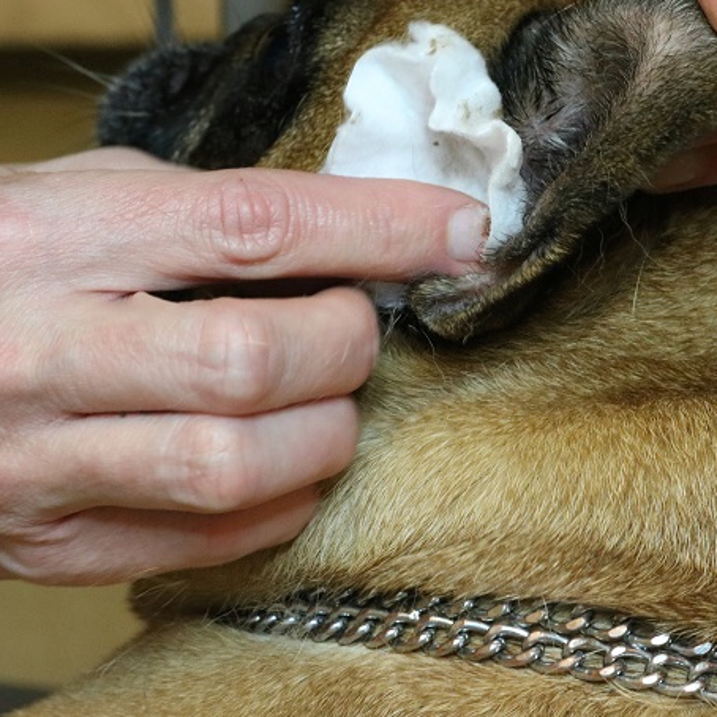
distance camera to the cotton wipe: 29.4 centimetres
